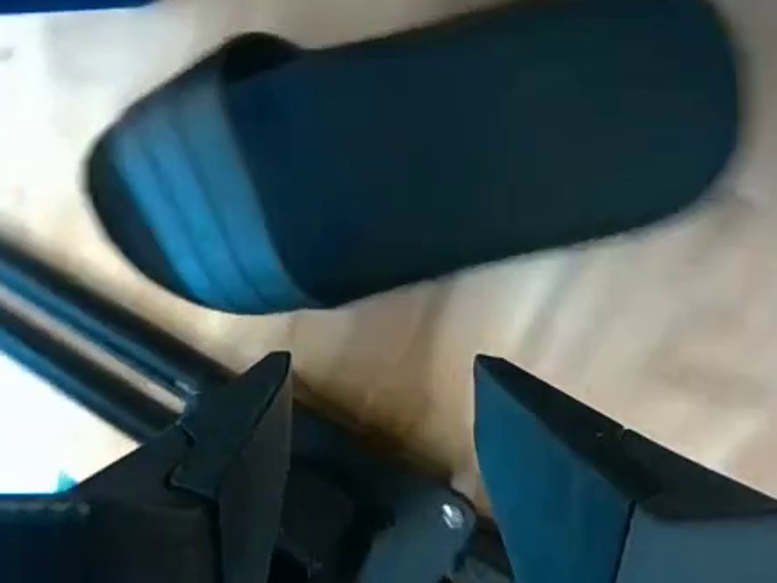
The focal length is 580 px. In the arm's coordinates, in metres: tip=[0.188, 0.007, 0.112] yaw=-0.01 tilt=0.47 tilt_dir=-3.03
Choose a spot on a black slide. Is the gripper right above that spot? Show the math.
Black slide: at (318, 176)
Where the gripper would land: (502, 240)
Offset right in the image: about -0.059 m
Offset up in the image: about 0.017 m
Image right, in the arm's axes = (cos(yaw), sin(yaw)) = (cos(-0.01), sin(-0.01)) = (1.000, -0.010)
Image up, in the arm's axes = (-sin(yaw), cos(yaw)) = (0.010, 1.000)
Move = offset right * image right + offset up * image up = -0.059 * (1.000, -0.010) + 0.017 * (0.010, 1.000) = (-0.059, 0.018) m
Target = tip + move = (0.188, 0.007) + (-0.059, 0.018) = (0.129, 0.025) m
Length of the move = sqrt((-0.059)^2 + 0.018^2) = 0.062 m
Lined up (within 0.02 m)? 0.062 >= 0.02, so no
